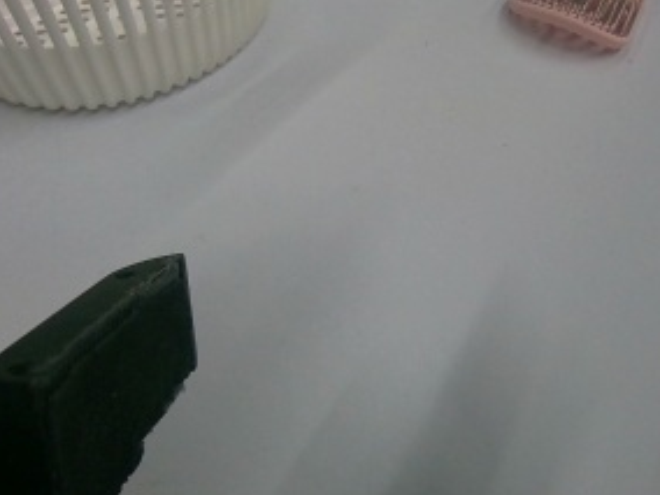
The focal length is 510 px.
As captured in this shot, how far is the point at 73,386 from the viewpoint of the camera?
65mm

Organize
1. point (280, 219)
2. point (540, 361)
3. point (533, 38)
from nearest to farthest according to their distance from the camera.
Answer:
point (540, 361) → point (280, 219) → point (533, 38)

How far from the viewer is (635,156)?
0.214m

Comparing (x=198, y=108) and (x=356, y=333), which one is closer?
(x=356, y=333)

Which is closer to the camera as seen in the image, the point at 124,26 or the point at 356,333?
the point at 356,333

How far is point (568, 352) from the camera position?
6.22 inches

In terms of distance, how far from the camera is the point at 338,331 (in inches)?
6.37

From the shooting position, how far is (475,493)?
133mm

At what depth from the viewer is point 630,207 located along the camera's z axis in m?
0.196

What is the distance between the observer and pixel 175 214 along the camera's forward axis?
18.8cm

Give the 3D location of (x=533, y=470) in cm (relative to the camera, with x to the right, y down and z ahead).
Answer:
(5.7, 6.3, 13.7)

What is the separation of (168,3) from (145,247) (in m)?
0.090

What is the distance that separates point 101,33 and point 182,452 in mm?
145

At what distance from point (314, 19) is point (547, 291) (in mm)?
187

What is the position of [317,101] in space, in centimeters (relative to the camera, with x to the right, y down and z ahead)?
(-0.5, -6.6, 22.8)

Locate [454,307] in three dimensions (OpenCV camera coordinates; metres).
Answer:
(0.042, 0.020, 0.167)

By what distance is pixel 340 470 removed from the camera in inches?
5.42

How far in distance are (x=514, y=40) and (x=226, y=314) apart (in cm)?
21.6

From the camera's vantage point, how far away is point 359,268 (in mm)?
176

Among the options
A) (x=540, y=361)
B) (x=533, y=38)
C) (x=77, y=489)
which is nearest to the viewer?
(x=77, y=489)

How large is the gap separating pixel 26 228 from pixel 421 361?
0.139 metres

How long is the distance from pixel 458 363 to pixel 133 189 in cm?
13.1

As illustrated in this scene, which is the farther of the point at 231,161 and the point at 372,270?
the point at 231,161
